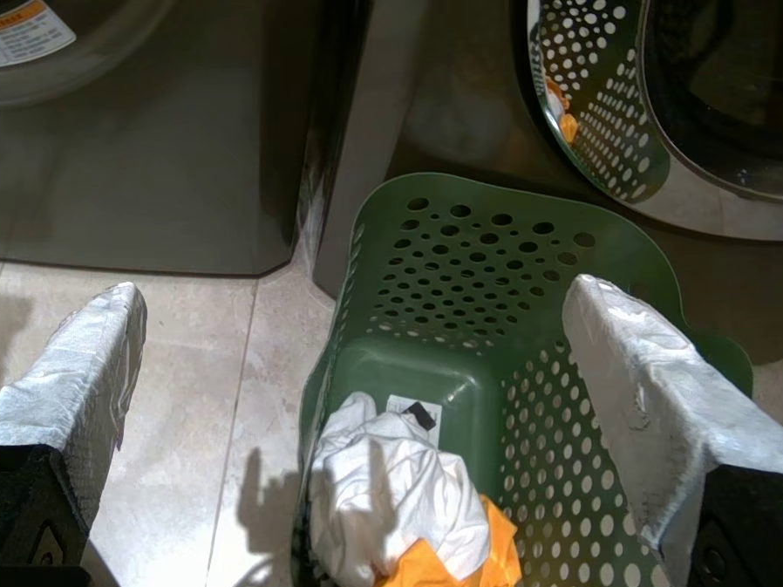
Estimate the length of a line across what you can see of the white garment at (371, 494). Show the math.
Real size ≈ 15.6 cm
Edges: (312, 508), (466, 472)
Apparent size = √((466 - 312)² + (508 - 472)²) = 158 px
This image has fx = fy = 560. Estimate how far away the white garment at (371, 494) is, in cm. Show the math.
Depth = focal length × real size / apparent size = 560 × 15.6 / 158 = 55.3 cm
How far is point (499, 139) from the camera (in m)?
0.429
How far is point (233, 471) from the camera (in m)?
0.659
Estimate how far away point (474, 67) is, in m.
0.380
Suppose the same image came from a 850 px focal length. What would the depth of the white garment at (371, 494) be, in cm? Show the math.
Depth = focal length × real size / apparent size = 850 × 15.6 / 158 = 83.9 cm
